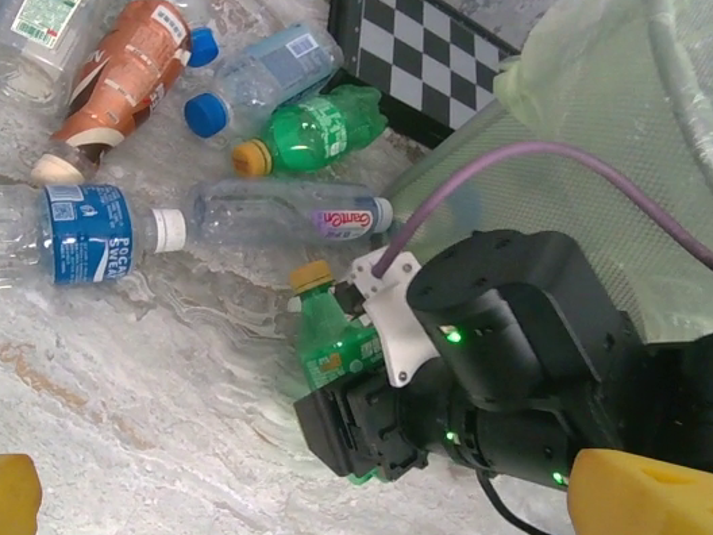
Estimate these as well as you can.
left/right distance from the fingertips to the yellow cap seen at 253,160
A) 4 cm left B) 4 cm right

A

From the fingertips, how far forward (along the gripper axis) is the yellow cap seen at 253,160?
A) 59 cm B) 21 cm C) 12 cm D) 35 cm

D

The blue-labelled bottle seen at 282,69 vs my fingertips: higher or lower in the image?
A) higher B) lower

A

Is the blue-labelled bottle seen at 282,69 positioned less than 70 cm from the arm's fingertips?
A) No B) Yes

B

